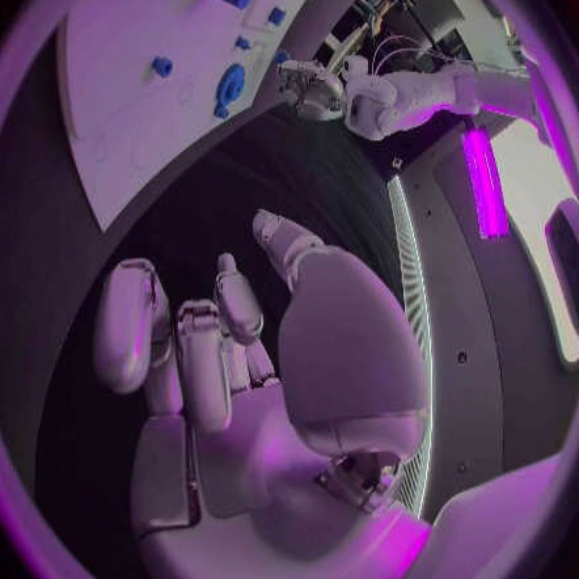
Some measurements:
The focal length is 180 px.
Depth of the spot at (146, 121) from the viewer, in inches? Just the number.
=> 4.4
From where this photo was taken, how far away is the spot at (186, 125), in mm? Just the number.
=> 181
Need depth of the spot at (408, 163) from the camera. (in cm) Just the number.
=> 233.0
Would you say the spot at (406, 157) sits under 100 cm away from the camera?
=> No
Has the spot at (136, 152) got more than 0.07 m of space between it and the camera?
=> Yes
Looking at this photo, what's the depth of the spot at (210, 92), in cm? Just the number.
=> 17.6
